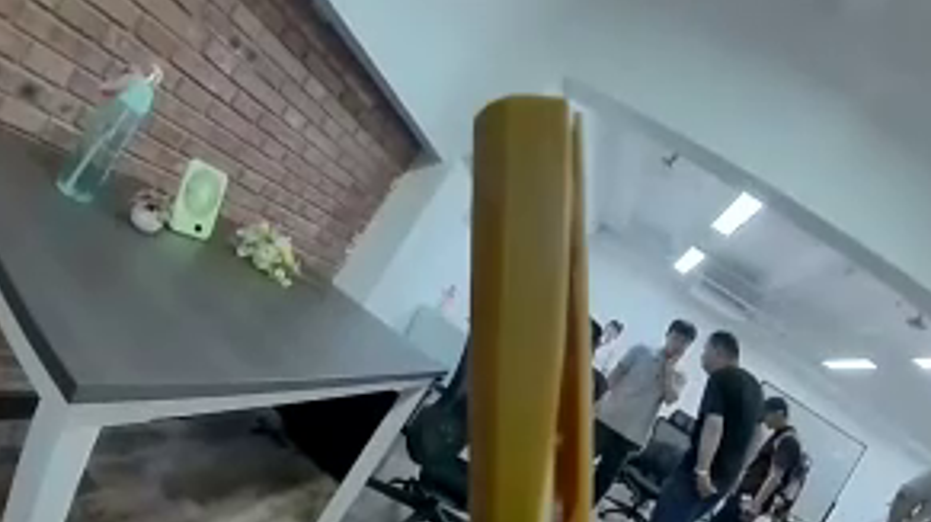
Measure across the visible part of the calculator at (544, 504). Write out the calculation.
Real span ~ 2.3 cm
Edges: (468, 504), (590, 504)
Apparent span = 590 - 468 = 122 px
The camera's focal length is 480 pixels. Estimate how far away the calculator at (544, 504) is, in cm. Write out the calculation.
Distance = focal length * real span / apparent span = 480 * 2.3 / 122 = 9.0 cm
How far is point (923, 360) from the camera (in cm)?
425.3
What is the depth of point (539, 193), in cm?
9.0
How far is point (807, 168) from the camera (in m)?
2.052
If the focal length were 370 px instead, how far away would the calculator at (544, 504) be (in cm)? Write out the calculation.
Distance = focal length * real span / apparent span = 370 * 2.3 / 122 = 7.0 cm
